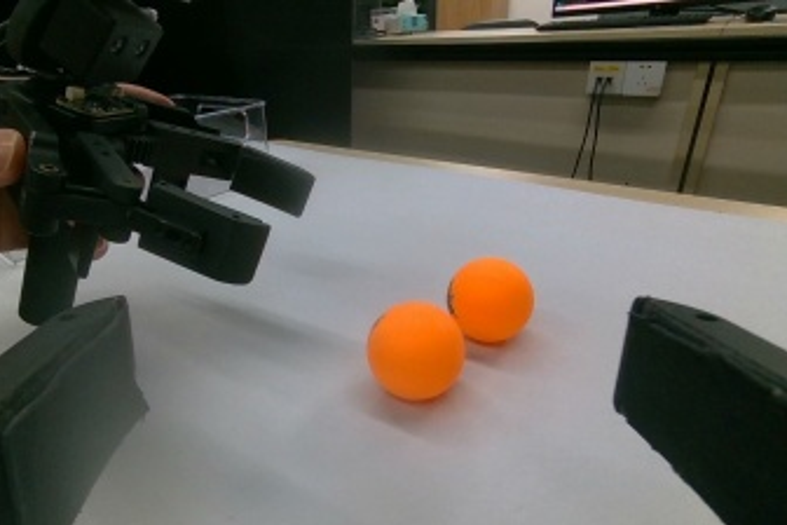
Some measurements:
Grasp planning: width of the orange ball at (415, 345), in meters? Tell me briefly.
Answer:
Width-wise, the orange ball at (415, 345) comes in at 0.037 m.
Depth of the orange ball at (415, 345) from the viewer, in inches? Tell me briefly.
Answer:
Relative to the camera, the orange ball at (415, 345) sits at a depth of 7.5 in.
